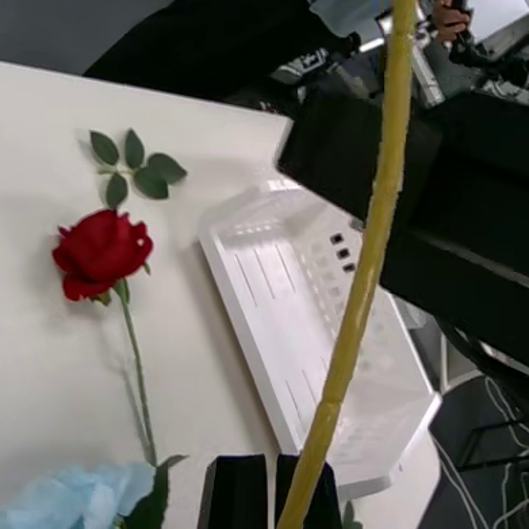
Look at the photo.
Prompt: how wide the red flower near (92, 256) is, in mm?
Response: ~82 mm

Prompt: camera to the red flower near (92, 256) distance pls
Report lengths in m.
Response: ~0.467 m

